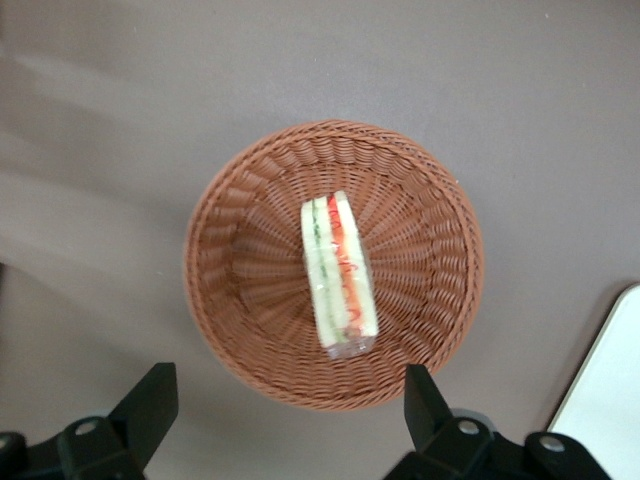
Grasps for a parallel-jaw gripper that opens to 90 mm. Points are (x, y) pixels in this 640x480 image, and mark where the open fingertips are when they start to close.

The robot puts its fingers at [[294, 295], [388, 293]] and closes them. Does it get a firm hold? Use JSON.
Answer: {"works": true}

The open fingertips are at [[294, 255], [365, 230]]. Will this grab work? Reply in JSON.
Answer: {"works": true}

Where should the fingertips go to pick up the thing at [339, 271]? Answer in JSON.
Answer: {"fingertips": [[297, 281], [379, 258]]}

